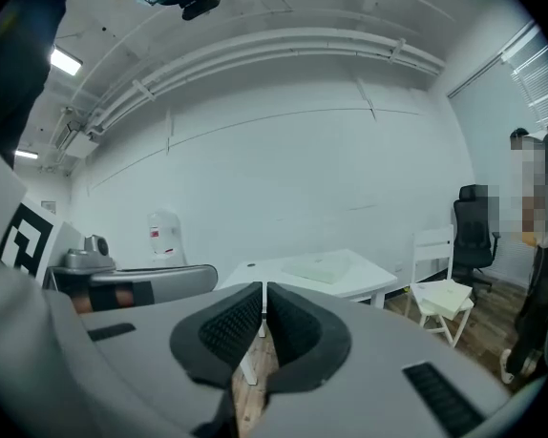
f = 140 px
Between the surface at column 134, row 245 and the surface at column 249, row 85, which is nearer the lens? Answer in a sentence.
The nearer one is the surface at column 249, row 85.
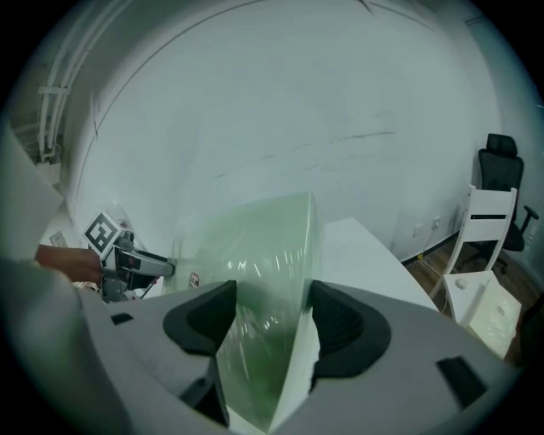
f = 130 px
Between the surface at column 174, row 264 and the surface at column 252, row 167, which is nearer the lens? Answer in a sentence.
The nearer one is the surface at column 174, row 264.
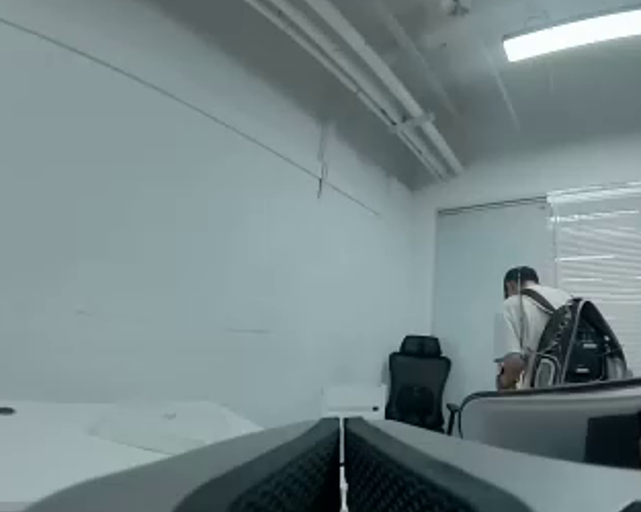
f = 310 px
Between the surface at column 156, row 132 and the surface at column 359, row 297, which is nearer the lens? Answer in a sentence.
The nearer one is the surface at column 156, row 132.
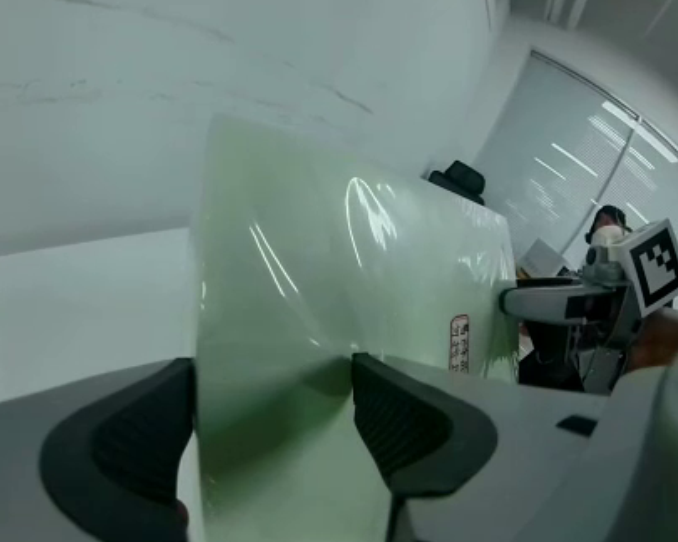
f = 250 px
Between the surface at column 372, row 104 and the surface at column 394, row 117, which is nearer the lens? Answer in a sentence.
The nearer one is the surface at column 372, row 104.
